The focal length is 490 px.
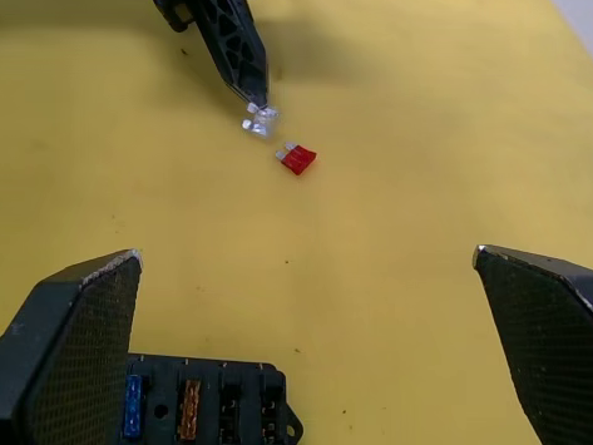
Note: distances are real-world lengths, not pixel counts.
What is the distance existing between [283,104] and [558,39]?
28.9 centimetres

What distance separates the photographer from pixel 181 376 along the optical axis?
0.17m

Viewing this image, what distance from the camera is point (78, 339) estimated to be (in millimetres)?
68

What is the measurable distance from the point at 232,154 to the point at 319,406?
5.07 inches

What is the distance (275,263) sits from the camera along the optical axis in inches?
8.91

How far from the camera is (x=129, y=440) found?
153 millimetres

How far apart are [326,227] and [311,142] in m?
0.06

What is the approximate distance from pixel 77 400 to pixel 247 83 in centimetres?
23.3

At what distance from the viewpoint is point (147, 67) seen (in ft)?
0.88

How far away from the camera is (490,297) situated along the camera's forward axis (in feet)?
0.34

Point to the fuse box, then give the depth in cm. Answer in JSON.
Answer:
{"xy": [196, 426], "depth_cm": 16.3}

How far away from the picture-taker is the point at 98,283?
0.250ft

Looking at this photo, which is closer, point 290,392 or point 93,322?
point 93,322

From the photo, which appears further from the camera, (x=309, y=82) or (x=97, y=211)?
(x=309, y=82)

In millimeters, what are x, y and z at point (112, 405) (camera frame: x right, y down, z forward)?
(-32, 32, 84)

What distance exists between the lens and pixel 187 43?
0.948 feet

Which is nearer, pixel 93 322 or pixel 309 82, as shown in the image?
pixel 93 322

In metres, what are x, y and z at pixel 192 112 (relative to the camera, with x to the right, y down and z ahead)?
(-0.055, -0.059, 0.260)
